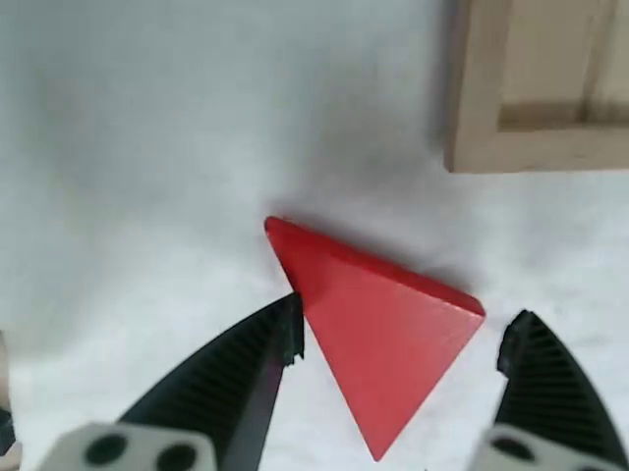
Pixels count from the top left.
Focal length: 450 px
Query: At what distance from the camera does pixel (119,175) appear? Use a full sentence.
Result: From the lens, pixel (119,175) is about 12.2 cm away.
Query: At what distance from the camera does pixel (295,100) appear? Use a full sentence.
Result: From the lens, pixel (295,100) is about 11.9 cm away.
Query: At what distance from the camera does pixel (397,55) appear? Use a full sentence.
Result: From the lens, pixel (397,55) is about 11.8 cm away.
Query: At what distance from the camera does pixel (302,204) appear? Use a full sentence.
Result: From the lens, pixel (302,204) is about 13.3 cm away.
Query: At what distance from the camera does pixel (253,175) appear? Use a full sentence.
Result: From the lens, pixel (253,175) is about 12.5 cm away.
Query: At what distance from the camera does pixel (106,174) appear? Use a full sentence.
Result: From the lens, pixel (106,174) is about 12.2 cm away.
